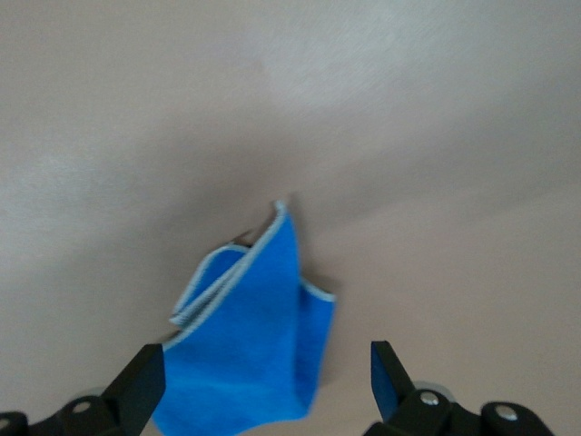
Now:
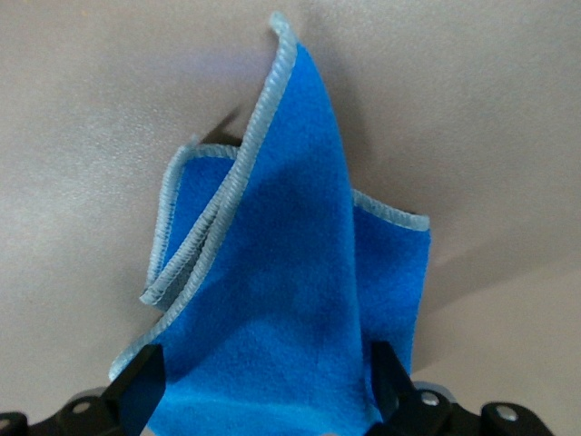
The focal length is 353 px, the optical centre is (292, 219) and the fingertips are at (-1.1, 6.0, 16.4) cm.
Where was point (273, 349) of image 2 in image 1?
[247, 353]
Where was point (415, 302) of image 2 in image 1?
[323, 339]
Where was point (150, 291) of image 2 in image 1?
[177, 315]
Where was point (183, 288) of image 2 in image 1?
[199, 317]
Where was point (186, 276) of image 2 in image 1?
[202, 310]
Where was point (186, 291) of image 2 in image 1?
[200, 319]
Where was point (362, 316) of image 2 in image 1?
[295, 343]
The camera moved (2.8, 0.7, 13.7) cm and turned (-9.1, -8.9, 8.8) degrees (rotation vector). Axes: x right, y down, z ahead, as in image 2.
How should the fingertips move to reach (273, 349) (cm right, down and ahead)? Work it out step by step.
In image 1: (247, 353)
Lens distortion: small
With the camera's turn undone = (247, 353) rotated by (9.1, 8.9, -8.8) degrees = (319, 293)
Parallax in y = 293 - 349 = -56 px
Pixels from centre = 293 - 219 = 74 px
Depth = (focal length * move down - pixels from centre * move ahead) / parallax = (353 * 0.7 - 74 * 13.7) / (-56) = (247.1 - 1013.8) / (-56) = -766.7 / (-56) = 13.7 cm
Right of the camera = (x - centre x) * depth / focal length = (273 - 292) * 13.7 / 353 = -0.7 cm
Down from the camera = (y - centre y) * depth / focal length = (349 - 219) * 13.7 / 353 = 5.0 cm
Offset = (right, down, depth) - fingertips = (-0.7, 5.0, 13.7) - (-1.1, 6.0, 16.4) = (0.4, -1.0, -2.7) cm
Would closing now pinch that exact spot? maybe
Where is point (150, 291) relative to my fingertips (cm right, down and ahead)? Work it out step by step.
In image 1: (177, 315)
Lens distortion: small
With the camera's turn undone = (177, 315) rotated by (9.1, 8.9, -8.8) degrees = (248, 266)
Parallax in x = 248 - 150 = 98 px
Pixels from centre = 248 - 292 = -44 px
Depth = (focal length * move right - pixels from centre * move ahead) / parallax = (353 * 2.8 - (-44) * 13.7) / 98 = (988.4 - (-602.8)) / 98 = 1591.2 / 98 = 16.2 cm
Right of the camera = (x - centre x) * depth / focal length = (150 - 292) * 16.2 / 353 = -6.5 cm
Down from the camera = (y - centre y) * depth / focal length = (291 - 219) * 16.2 / 353 = 3.3 cm
Offset = (right, down, depth) - fingertips = (-6.5, 3.3, 16.2) - (-1.1, 6.0, 16.4) = (-5.4, -2.7, -0.2) cm
Would closing now pinch that exact spot? no
